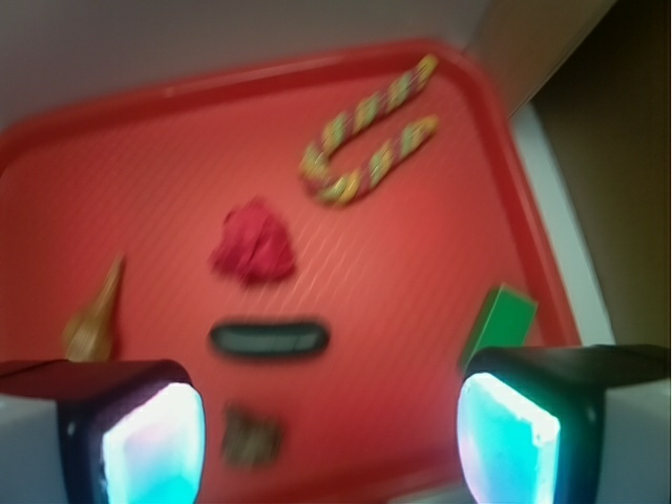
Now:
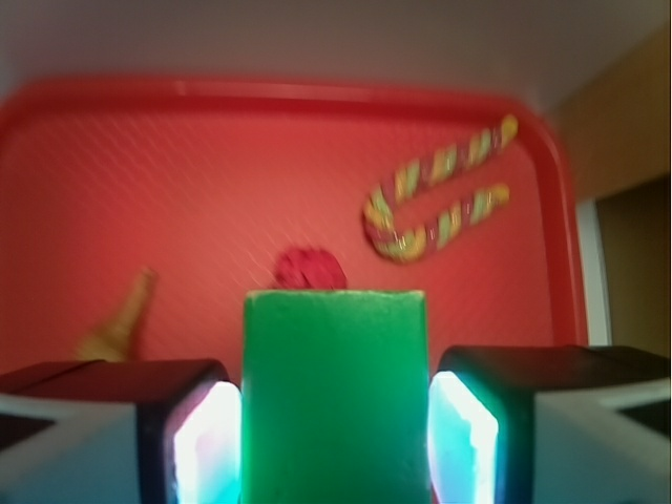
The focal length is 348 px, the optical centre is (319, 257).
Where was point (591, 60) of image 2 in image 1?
out of view
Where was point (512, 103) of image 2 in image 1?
[429, 43]
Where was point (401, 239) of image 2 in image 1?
[336, 185]
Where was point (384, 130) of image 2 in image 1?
[309, 95]
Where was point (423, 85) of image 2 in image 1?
[337, 48]
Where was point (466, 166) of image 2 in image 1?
[388, 108]
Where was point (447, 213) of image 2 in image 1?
[378, 153]
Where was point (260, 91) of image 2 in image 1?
[194, 89]
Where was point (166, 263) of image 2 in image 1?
[140, 245]
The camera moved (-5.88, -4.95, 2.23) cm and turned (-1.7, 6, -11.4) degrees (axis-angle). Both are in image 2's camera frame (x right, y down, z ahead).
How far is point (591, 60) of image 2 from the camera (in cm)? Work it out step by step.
In image 1: out of view, so can't triangulate
Depth ≈ 22.3 cm
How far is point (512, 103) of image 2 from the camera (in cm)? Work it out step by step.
In image 1: (429, 43)
Lens distortion: too large to triangulate
Depth ≈ 26.9 cm
